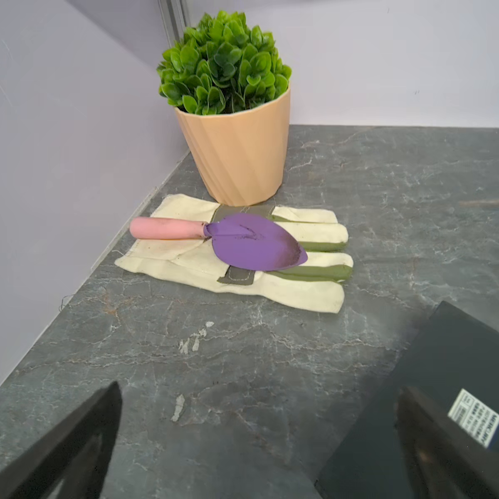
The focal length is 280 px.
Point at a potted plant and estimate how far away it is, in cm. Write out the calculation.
Location: (226, 75)
Endpoints: (183, 132), (288, 80)
Span in the image = sqrt((288 - 183)**2 + (132 - 80)**2) = 117 px
Real span ~ 12.9 cm
Distance = focal length * real span / span in the image = 280 * 12.9 / 117 = 30.9 cm
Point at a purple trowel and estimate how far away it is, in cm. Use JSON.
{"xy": [253, 245], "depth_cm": 29.0}
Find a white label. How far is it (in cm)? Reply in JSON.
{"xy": [472, 414], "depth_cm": 17.3}
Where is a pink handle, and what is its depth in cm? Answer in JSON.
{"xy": [148, 227], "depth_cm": 33.2}
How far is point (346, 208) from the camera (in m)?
0.351
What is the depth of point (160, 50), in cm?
47.5
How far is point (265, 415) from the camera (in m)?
0.208
